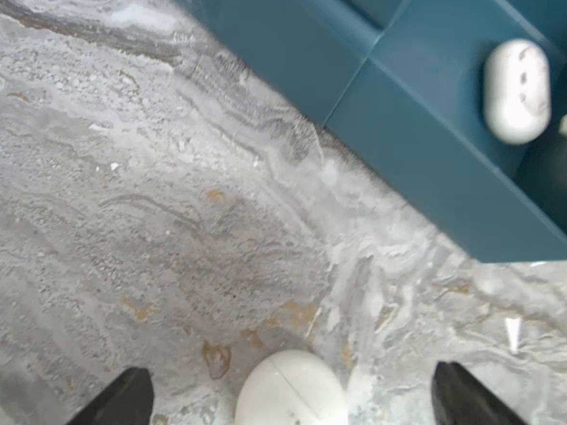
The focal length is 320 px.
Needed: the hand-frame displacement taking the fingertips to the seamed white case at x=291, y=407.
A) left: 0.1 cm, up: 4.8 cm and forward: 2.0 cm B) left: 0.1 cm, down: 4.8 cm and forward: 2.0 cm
B)
